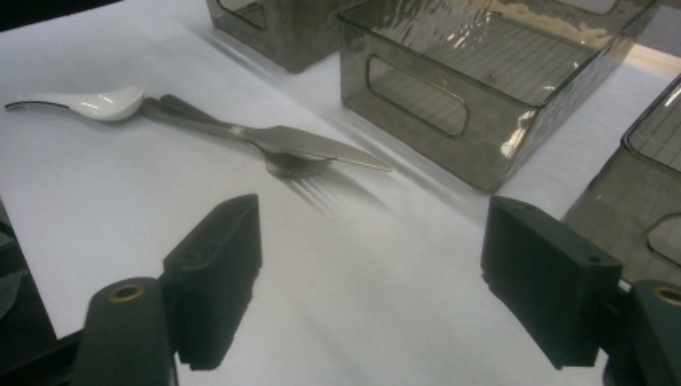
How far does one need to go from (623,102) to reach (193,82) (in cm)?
38.9

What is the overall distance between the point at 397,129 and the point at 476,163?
6.6 cm

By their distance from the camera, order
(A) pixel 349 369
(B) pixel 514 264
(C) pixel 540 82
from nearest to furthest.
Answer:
1. (B) pixel 514 264
2. (A) pixel 349 369
3. (C) pixel 540 82

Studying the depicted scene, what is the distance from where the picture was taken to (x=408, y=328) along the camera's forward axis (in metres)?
0.18

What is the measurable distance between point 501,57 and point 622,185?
224mm

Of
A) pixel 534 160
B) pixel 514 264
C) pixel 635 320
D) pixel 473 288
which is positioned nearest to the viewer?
pixel 635 320

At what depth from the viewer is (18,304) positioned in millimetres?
261

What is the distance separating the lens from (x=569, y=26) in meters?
0.37

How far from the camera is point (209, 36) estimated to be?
379 millimetres

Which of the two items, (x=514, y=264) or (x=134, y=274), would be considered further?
(x=134, y=274)

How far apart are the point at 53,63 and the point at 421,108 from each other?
1.187ft

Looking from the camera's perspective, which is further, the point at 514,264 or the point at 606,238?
the point at 606,238

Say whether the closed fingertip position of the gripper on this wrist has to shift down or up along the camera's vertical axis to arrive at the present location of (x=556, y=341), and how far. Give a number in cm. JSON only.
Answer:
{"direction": "down", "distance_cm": 2.6}

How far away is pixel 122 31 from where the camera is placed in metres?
0.39

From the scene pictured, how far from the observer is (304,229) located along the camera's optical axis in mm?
224

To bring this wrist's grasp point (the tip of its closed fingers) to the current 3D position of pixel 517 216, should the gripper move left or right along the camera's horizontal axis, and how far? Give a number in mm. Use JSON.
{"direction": "right", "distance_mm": 35}

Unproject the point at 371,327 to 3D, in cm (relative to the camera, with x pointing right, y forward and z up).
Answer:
(1.7, 18.5, -7.1)

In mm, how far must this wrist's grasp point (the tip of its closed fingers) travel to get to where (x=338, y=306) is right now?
98

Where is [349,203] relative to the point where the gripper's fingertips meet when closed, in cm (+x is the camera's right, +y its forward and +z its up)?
(-0.2, 12.4, 0.0)

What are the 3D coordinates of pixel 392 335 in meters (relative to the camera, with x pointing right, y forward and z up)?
(0.028, 0.182, -0.074)

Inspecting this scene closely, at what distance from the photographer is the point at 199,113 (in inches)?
11.54

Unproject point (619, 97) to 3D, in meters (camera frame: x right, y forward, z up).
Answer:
(0.250, 0.310, 0.086)

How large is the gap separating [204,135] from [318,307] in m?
0.17

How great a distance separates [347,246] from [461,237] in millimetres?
72

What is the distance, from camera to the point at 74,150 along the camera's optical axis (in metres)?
0.27

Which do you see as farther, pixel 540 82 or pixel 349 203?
pixel 540 82

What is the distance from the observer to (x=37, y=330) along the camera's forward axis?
0.24 metres
